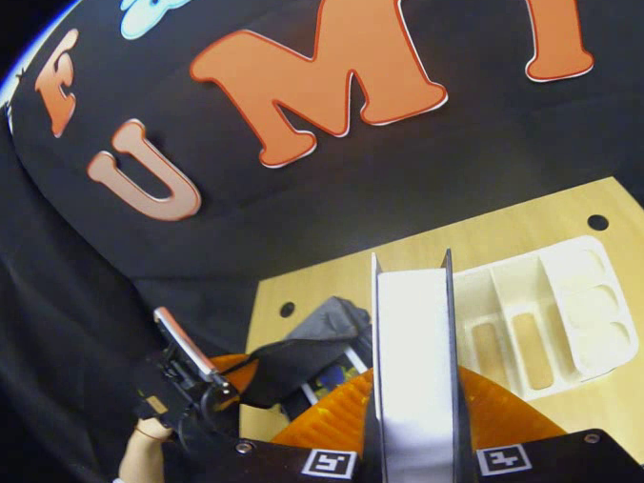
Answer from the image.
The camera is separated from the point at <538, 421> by 2.6 inches.
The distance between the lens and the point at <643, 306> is 12.2 inches.
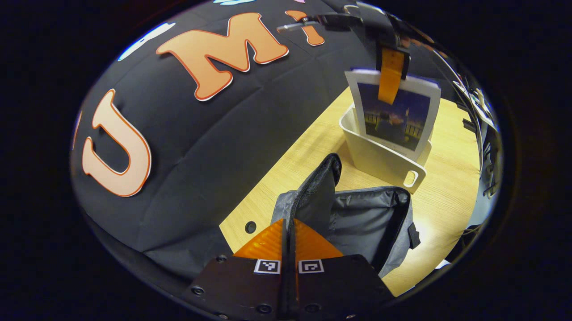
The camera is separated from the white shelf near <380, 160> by 11.1 inches.
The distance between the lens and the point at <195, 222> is 17.9 inches.
